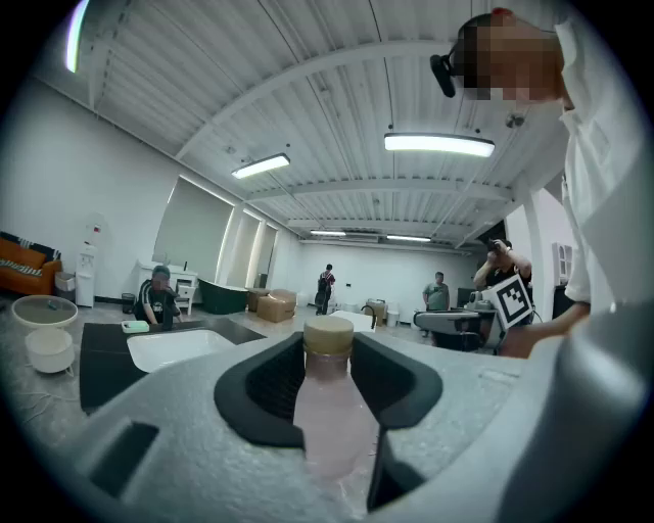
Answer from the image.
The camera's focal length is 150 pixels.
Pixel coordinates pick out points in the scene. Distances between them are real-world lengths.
1. Please give distance of the spot at pixel [366, 124] from the spot at pixel [247, 197]. Don't use digits.
Eleven feet
2. am i right that the spot at pixel [255, 306] is further from camera than the spot at pixel [352, 278]
Return a boolean.
False
3. Verify: the spot at pixel [232, 232] has smaller depth from the camera than the spot at pixel [294, 265]. Return a boolean.
True
